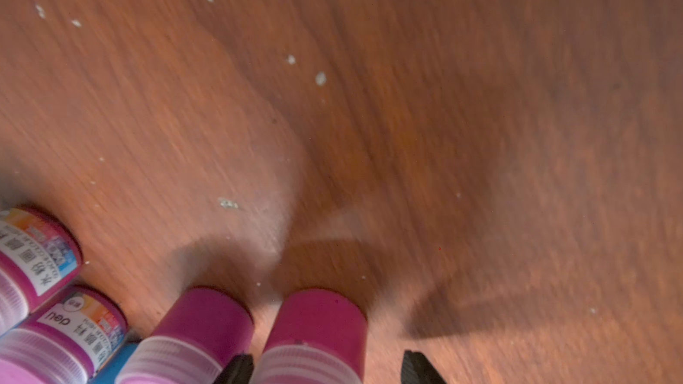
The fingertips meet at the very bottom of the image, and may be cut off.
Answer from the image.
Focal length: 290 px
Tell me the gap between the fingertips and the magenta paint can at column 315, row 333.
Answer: Approx. 2.3 cm
